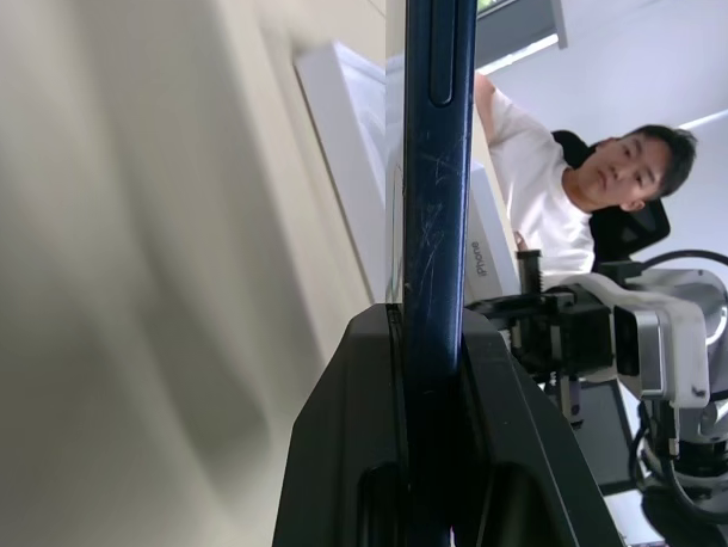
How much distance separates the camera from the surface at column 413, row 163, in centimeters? about 6.8 cm
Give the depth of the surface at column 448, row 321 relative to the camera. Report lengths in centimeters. about 6.8 cm
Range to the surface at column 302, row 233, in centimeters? about 18.9 cm
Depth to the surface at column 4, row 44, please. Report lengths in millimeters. about 104 mm
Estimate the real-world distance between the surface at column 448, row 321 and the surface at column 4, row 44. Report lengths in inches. about 4.5 in
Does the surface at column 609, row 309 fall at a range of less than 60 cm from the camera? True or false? true
